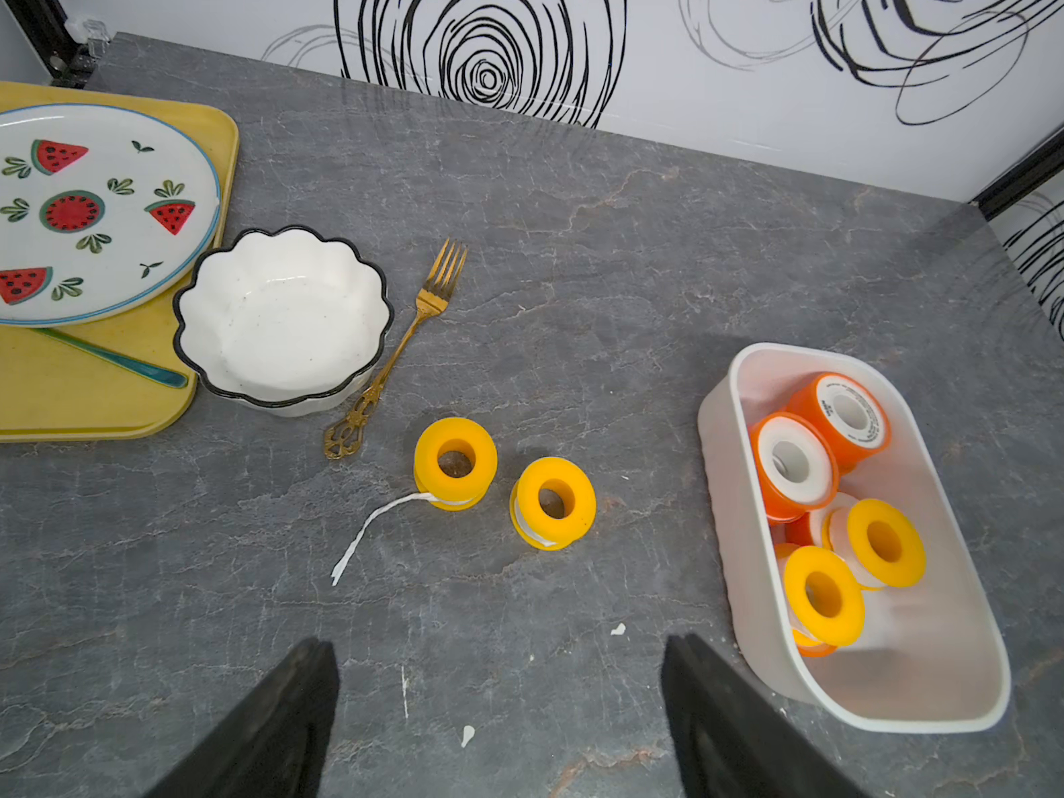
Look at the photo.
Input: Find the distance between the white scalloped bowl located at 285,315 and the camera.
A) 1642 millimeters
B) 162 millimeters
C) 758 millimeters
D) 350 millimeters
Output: D
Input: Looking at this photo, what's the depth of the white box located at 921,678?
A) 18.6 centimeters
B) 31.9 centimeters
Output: B
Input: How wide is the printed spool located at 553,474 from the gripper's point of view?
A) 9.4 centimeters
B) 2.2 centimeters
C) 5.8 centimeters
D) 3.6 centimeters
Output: C
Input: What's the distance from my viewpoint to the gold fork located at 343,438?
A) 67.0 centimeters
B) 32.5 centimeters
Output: B
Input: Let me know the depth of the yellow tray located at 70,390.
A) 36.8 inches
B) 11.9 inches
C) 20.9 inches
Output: B
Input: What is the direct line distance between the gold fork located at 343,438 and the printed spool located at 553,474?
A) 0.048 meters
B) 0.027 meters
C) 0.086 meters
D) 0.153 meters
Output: D
